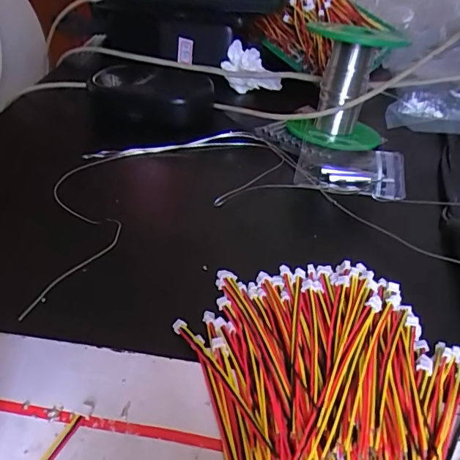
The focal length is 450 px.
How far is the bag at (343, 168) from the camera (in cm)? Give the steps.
Edges: (297, 168), (404, 177)
Actual size ≈ 7.0 cm
Size in pixels = √((404 − 297)² + (177 − 168)²) = 107 px
Depth = focal length × actual size ÷ size in pixels = 450 × 7.0 ÷ 107 = 29.4 cm
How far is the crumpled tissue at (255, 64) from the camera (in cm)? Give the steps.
Edges: (236, 39), (277, 91)
Actual size ≈ 5.4 cm
Size in pixels = √((277 − 236)² + (91 − 39)²) = 66 px
Depth = focal length × actual size ÷ size in pixels = 450 × 5.4 ÷ 66 = 36.8 cm
